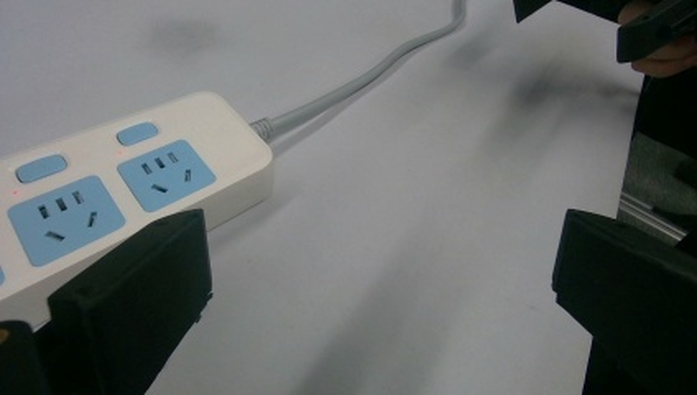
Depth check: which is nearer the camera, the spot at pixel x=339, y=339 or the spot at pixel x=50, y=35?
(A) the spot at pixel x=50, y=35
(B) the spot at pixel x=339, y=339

(B) the spot at pixel x=339, y=339

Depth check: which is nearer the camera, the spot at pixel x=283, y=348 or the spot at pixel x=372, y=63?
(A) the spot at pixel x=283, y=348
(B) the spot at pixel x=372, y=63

(A) the spot at pixel x=283, y=348

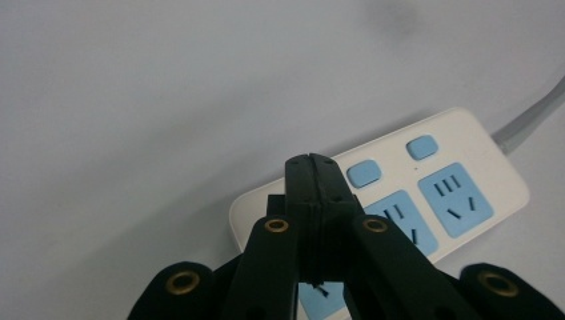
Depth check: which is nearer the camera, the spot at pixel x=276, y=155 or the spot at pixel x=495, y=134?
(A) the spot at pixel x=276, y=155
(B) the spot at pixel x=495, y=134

(A) the spot at pixel x=276, y=155

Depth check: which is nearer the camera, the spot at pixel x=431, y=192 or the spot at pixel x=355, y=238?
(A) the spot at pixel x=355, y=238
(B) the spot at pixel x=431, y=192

(A) the spot at pixel x=355, y=238

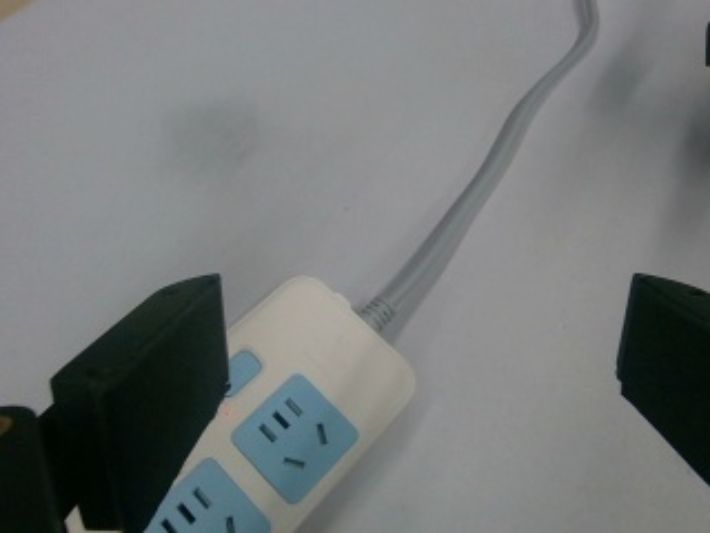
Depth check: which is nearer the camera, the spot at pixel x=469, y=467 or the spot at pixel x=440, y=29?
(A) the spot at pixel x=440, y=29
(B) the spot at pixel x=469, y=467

(B) the spot at pixel x=469, y=467

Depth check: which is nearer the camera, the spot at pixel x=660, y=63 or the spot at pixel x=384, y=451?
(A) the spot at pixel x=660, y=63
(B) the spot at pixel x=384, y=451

(B) the spot at pixel x=384, y=451

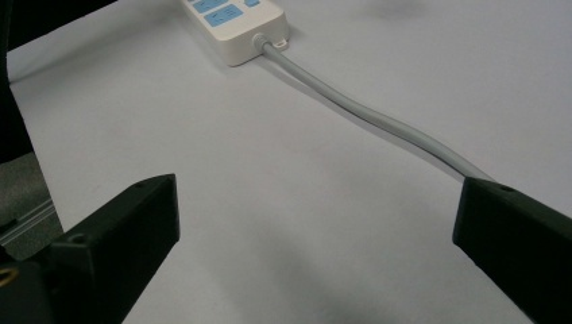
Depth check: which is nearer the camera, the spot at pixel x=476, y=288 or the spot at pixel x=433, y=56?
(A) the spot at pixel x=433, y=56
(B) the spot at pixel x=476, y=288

(B) the spot at pixel x=476, y=288

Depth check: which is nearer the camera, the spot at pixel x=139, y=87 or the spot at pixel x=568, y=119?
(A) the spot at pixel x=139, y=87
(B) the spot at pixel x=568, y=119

(B) the spot at pixel x=568, y=119

